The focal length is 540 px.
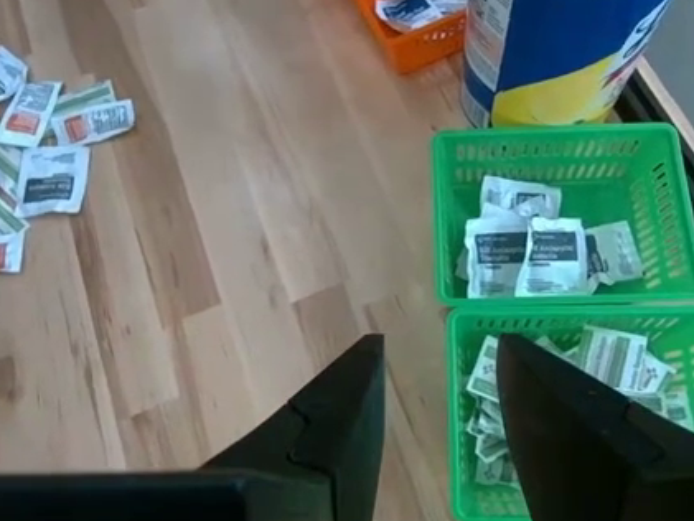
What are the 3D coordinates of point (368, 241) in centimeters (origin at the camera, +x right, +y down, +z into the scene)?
(1.6, -1.3, 37.6)

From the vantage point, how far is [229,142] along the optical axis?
0.415 metres

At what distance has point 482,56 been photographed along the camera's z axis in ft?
1.010

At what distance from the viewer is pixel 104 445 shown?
1.170ft

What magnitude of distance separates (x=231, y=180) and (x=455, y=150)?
16.8 cm

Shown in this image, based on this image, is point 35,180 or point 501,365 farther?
point 35,180

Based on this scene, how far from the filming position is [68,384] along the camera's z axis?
1.222 ft

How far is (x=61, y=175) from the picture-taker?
42.1cm

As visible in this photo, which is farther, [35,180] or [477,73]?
[35,180]

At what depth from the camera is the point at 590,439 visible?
6.3 cm

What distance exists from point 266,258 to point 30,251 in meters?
0.175

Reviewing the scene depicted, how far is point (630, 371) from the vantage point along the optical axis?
10.93 inches

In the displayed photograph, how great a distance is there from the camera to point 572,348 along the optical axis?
1.025 feet

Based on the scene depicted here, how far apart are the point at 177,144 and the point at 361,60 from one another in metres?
0.158

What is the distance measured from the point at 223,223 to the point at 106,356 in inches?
4.70

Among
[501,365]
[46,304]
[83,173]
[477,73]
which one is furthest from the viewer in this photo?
[83,173]

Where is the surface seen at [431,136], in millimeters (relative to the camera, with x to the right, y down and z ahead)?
(64, -93, 395)

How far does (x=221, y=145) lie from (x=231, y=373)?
0.172 m

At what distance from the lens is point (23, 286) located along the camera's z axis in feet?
1.311

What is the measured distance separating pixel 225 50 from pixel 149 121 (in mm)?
84

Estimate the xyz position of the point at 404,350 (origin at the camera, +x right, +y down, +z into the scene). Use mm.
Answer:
(39, 59, 349)

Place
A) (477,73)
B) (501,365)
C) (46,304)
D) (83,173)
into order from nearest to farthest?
(501,365), (477,73), (46,304), (83,173)

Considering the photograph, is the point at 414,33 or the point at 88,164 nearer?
the point at 414,33
